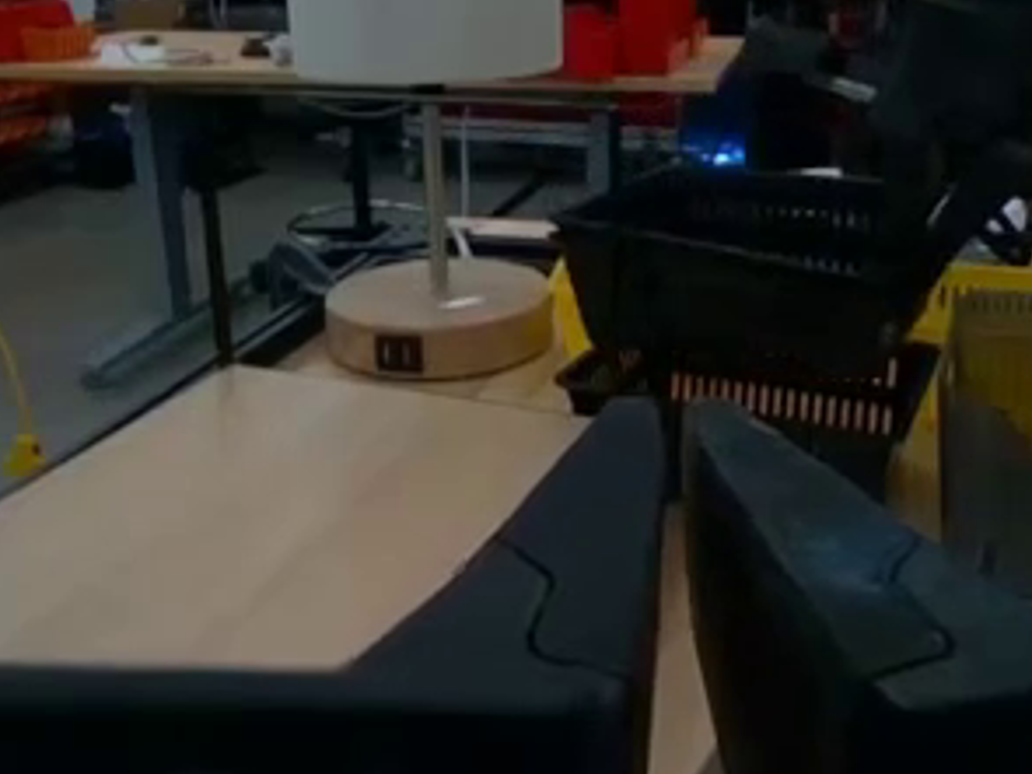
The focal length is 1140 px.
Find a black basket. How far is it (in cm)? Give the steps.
Position in the image: (729, 264)
Opposite edges: (565, 256), (932, 283)
Size in the image = √((932 - 565)² + (283 - 256)²) = 368 px
Actual size ≈ 15.9 cm
Depth = focal length × actual size / size in the image = 1140 × 15.9 / 368 = 49.3 cm
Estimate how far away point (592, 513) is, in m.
0.079
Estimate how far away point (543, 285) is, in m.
0.757
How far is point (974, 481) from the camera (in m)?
0.459
